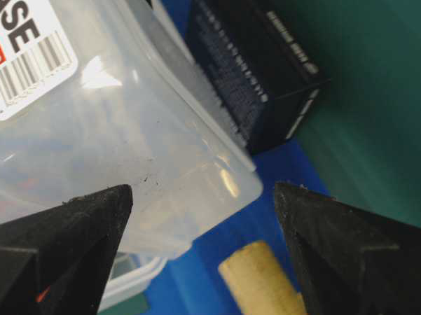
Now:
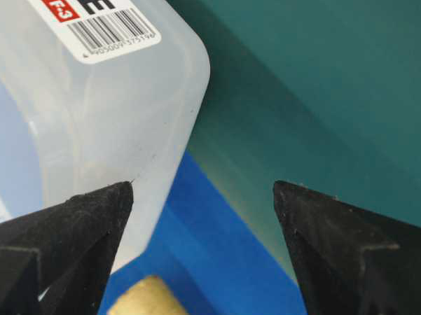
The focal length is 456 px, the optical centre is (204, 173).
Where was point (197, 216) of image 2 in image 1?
hidden
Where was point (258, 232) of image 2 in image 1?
hidden
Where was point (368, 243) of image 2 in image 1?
on the gripper
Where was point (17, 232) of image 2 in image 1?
on the gripper
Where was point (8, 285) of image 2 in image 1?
on the gripper
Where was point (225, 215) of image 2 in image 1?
hidden
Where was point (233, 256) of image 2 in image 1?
hidden
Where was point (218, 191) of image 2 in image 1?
[323, 182]
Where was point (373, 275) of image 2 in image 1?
on the gripper
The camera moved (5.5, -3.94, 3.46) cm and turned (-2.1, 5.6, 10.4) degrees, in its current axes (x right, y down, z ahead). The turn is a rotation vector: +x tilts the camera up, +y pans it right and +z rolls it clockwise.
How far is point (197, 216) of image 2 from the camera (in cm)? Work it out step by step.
Same point in image 1: hidden, so can't triangulate
Depth ≈ 38.8 cm
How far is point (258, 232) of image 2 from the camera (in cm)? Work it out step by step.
Same point in image 1: hidden, so can't triangulate
Depth ≈ 38.1 cm
